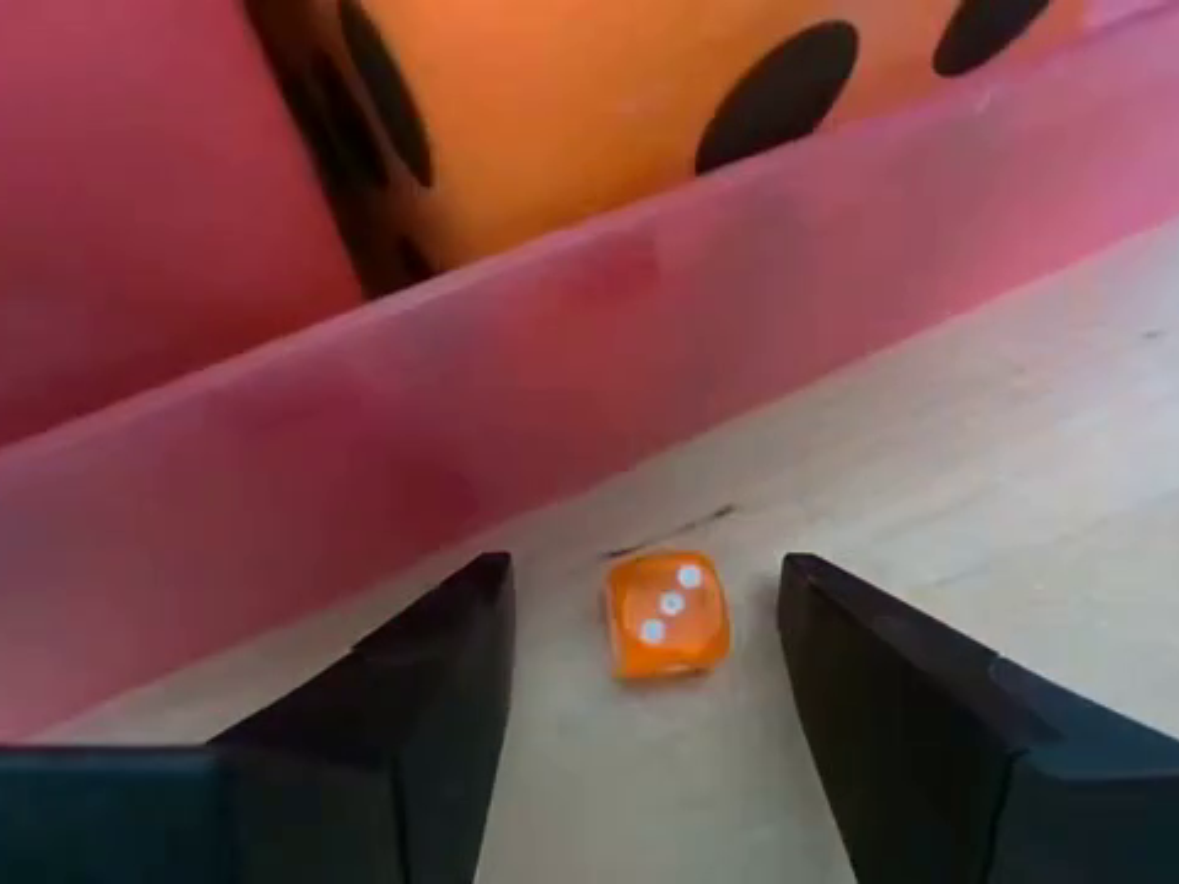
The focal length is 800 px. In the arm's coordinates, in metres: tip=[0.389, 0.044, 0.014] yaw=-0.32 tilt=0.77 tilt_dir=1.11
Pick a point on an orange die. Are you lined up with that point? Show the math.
Orange die: pixel (669, 622)
Where the gripper would land if it went straight down: (634, 591)
Error right in the picture ~ 0.005 m
Error up in the picture ~ -0.005 m
Picture right, in the arm's axes = (cos(yaw), sin(yaw)) = (cos(-0.32), sin(-0.32)) = (0.949, -0.315)
Picture up, in the arm's axes = (-sin(yaw), cos(yaw)) = (0.315, 0.949)
Move = error right * picture right + error up * picture up = 0.005 * (0.949, -0.315) + (-0.005) * (0.315, 0.949) = (0.003, -0.006) m
New position = tip + move = (0.389, 0.044) + (0.003, -0.006) = (0.392, 0.038) m
Distance to move = sqrt(0.003**2 + (-0.006)**2) = 0.007 m
Lined up (within 0.02 m)? 0.007 < 0.02, so yes
